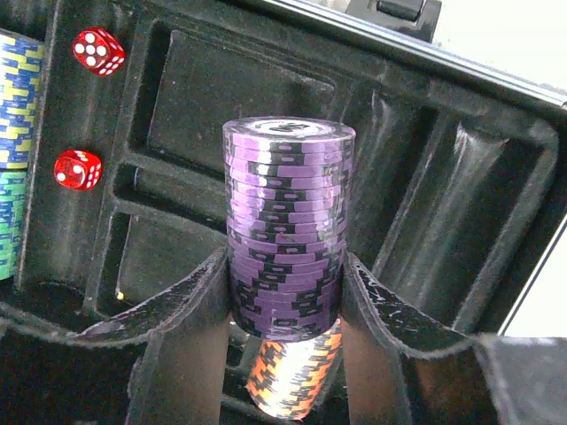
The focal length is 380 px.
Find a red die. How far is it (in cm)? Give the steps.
Pixel: (78, 172)
Edges: (70, 187), (85, 151)
Apparent size = √((85 - 70)² + (187 - 151)²) = 39 px
True size ≈ 2.2 cm
Depth = focal length · true size / apparent size = 380 · 2.2 / 39 = 21.4 cm
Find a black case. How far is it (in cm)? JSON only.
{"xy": [485, 148], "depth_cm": 18.5}
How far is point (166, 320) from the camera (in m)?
0.074
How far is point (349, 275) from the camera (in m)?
0.117
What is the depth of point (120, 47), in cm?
20.0
